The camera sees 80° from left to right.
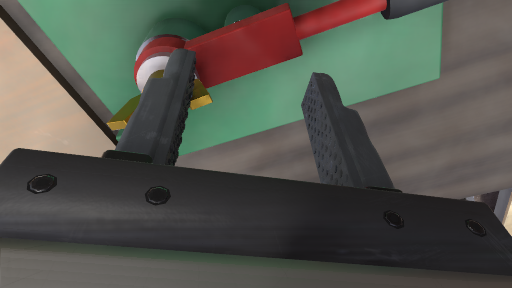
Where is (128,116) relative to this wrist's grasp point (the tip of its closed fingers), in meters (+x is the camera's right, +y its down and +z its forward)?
(-0.061, 0.018, 0.002)

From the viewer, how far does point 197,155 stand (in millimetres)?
293

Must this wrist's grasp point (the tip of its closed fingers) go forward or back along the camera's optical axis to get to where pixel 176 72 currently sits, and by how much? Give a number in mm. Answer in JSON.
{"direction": "back", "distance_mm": 29}

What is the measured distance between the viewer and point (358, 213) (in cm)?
6.6

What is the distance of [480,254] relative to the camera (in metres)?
0.065

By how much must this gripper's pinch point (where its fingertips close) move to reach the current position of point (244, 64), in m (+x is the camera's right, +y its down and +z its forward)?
(-0.004, -0.013, 0.019)

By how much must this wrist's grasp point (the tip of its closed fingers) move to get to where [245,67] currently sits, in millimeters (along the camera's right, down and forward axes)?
(-4, -11, 21)

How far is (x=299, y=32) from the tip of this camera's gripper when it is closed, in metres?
0.037

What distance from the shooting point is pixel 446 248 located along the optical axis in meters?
0.064

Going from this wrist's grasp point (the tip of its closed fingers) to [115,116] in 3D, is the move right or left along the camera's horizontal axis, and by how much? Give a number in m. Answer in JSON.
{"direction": "left", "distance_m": 0.070}

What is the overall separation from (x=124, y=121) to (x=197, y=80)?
4.1 cm

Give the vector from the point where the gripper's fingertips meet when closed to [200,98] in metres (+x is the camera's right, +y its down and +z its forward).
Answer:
(-0.024, 0.010, -0.006)

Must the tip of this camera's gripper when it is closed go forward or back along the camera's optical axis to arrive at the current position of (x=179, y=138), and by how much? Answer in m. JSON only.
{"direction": "back", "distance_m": 0.034}

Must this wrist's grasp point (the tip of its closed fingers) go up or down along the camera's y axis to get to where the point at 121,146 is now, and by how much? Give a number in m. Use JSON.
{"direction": "down", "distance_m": 0.032}

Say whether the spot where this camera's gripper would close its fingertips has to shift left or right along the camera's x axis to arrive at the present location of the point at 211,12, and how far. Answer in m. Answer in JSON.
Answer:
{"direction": "left", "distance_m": 0.025}

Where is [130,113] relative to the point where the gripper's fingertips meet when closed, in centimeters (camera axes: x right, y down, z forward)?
(-6.1, 1.6, 0.3)

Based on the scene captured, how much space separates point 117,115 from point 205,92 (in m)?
0.049

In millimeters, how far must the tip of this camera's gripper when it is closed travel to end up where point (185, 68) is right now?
37

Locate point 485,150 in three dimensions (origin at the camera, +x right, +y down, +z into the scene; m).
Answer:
(0.224, 0.006, 0.298)
